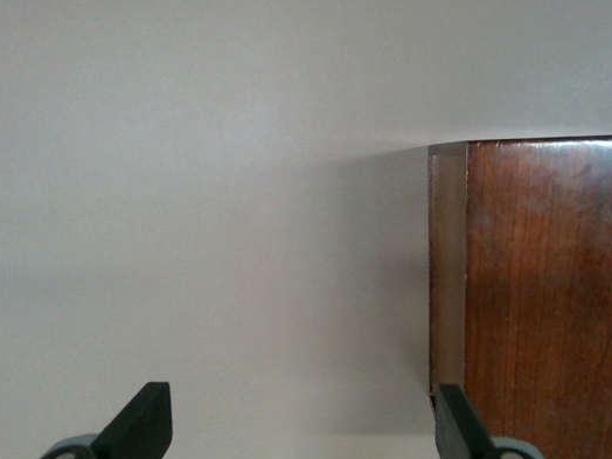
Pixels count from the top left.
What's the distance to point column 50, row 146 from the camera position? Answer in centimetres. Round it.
62 centimetres
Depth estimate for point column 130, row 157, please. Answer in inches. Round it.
24 inches
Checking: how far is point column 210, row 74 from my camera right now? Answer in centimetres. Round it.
58 centimetres
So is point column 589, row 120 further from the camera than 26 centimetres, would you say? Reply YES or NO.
YES
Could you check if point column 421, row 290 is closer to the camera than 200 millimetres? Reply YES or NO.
NO
